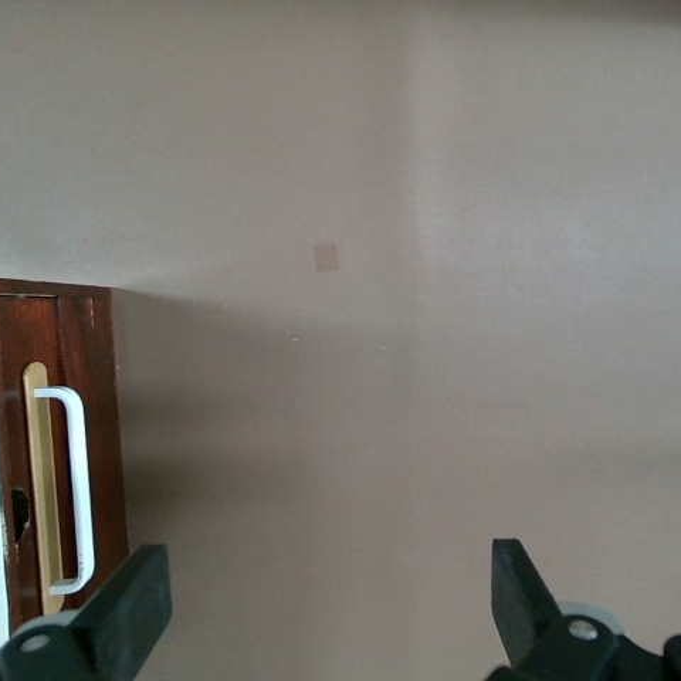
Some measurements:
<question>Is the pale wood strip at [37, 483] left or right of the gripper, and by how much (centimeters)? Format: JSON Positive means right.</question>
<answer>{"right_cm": -24.6}</answer>
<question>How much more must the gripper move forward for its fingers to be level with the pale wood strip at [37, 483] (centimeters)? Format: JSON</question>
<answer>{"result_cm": 25.5}</answer>
